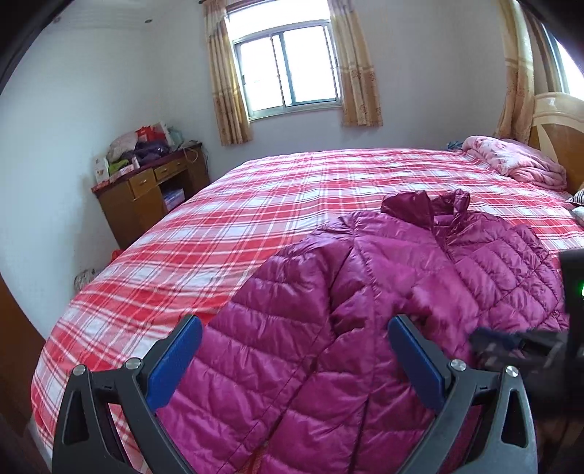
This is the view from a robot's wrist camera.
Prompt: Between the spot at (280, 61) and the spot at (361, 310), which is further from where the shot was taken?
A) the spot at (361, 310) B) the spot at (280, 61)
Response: B

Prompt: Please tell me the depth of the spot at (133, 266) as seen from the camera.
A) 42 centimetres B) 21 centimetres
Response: A

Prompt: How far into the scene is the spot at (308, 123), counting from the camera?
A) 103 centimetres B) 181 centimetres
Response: B

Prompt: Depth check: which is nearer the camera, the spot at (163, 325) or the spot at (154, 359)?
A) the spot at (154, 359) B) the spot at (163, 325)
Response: A

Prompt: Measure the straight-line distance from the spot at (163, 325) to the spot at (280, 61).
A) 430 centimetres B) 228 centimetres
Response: B

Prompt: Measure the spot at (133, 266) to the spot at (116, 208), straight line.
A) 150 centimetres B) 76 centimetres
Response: A

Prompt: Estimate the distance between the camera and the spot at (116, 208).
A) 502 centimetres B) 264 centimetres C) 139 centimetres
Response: C

